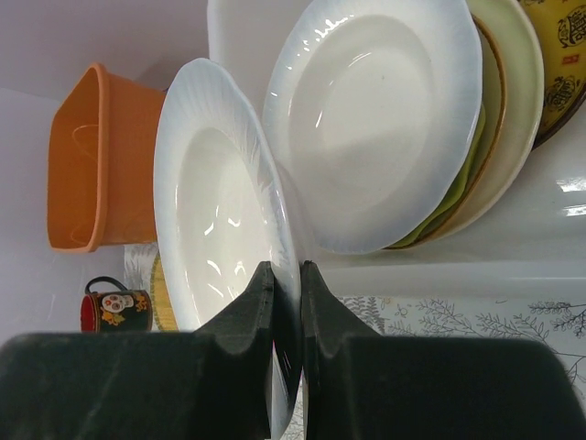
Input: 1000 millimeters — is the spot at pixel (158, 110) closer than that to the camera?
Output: Yes
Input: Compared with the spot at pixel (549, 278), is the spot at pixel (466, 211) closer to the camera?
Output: No
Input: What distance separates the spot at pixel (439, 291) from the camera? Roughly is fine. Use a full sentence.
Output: By my estimate, the spot at pixel (439, 291) is 187 millimeters from the camera.
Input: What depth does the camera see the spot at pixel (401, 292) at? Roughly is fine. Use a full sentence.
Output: From the viewpoint of this photo, the spot at pixel (401, 292) is 202 millimeters away.
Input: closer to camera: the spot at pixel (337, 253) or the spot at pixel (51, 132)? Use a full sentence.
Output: Weighing the spot at pixel (337, 253) against the spot at pixel (51, 132) for camera distance, the nearer is the spot at pixel (337, 253).
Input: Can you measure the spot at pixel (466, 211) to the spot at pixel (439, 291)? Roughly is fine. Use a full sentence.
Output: A string stretched from the spot at pixel (466, 211) to the spot at pixel (439, 291) would measure 96 millimeters.
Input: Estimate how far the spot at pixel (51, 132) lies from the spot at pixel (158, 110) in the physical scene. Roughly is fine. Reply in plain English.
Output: Straight-line distance, the spot at pixel (158, 110) to the spot at pixel (51, 132): 348 millimeters.
